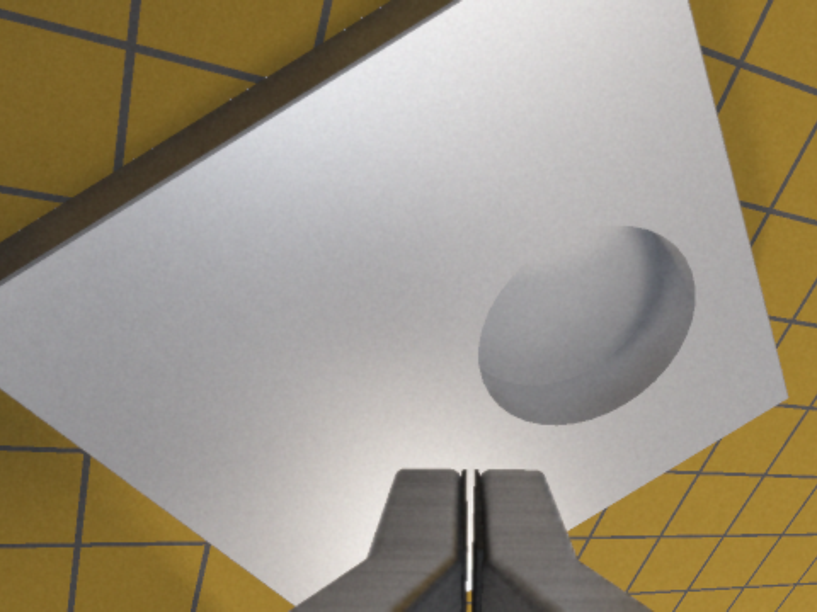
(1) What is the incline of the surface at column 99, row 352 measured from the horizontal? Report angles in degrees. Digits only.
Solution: 0
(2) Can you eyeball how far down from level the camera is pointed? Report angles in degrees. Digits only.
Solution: 56
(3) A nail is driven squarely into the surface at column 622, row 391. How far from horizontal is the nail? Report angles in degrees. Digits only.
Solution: 0
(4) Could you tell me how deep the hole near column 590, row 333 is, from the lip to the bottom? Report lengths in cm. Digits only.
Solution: 1.4
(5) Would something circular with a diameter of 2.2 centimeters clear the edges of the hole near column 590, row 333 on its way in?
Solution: Yes.
